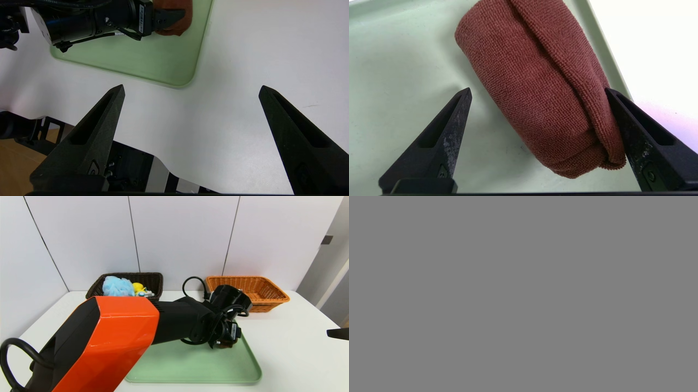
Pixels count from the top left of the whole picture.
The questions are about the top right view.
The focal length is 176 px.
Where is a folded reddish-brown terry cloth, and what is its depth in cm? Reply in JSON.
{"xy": [539, 89], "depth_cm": 10.3}
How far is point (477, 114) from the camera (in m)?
0.145
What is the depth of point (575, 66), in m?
0.097
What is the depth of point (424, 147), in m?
0.076
